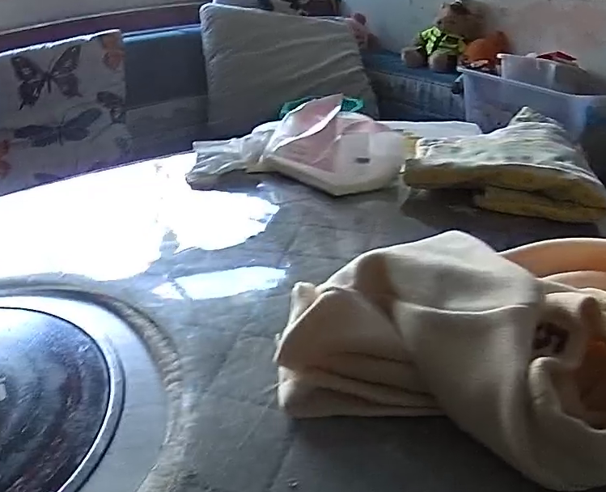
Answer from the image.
[request] how far is it the spot at pixel x=147, y=22 to the spot at pixel x=467, y=331
Measure in m. Just the number.
[reply] 2.24
[request] In terms of depth, which comes first from the camera: the spot at pixel x=69, y=31 or the spot at pixel x=595, y=169?
[reply] spot at pixel x=595, y=169
[request] Is the crumpled cream garment at x=506, y=354 further back in the scene than the spot at pixel x=147, y=22? True or false?
[reply] False.
[request] Tell me the distance between the crumpled cream garment at x=506, y=354 and the spot at pixel x=584, y=111. Measure in m. Just the number.
[reply] 1.42
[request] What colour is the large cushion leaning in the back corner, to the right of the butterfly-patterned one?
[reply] Grey
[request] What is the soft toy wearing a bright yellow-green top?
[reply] A teddy bear
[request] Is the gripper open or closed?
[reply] The gripper can't be seen in this photo, so there's no way to tell.
